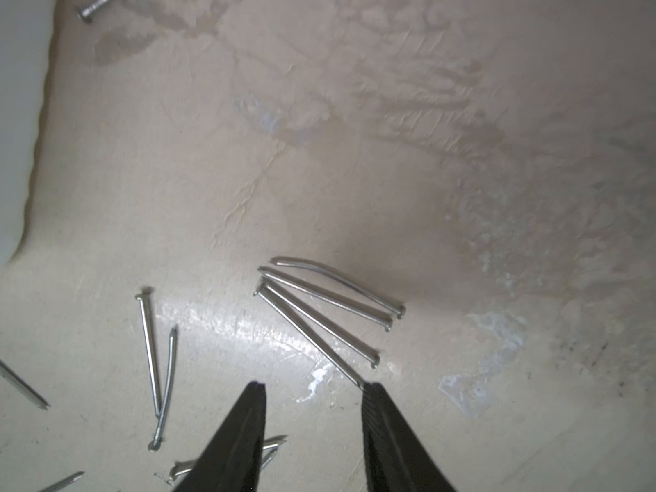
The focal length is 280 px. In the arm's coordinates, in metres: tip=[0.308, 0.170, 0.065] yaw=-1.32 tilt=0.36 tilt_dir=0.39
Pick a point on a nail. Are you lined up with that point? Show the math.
Nail: pixel (336, 299)
Where the gripper would land: (321, 331)
Offset right in the image ≈ 0.008 m
Offset up in the image ≈ 0.016 m
Image right, in the arm's axes = (cos(yaw), sin(yaw)) = (cos(-1.32), sin(-1.32)) = (0.248, -0.969)
Image up, in the arm's axes = (-sin(yaw), cos(yaw)) = (0.969, 0.248)
Move = offset right · image right + offset up · image up = 0.008 · (0.248, -0.969) + 0.016 · (0.969, 0.248) = (0.017, -0.004) m
New position = tip + move = (0.308, 0.170) + (0.017, -0.004) = (0.325, 0.166) m
Distance to move = √(0.017² + (-0.004)²) = 0.017 m
Lined up (within 0.02 m)? 0.017 < 0.02, so yes
